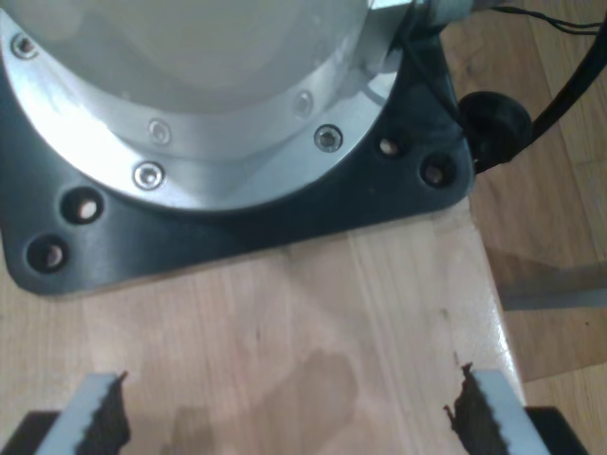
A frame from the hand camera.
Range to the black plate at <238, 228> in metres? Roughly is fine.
0.17 meters
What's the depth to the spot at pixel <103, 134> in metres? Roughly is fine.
0.14 meters
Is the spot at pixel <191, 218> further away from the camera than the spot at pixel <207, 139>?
yes
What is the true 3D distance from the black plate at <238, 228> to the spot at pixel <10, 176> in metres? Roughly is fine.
0.07 meters
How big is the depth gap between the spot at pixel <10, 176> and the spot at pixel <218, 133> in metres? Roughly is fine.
0.06 meters
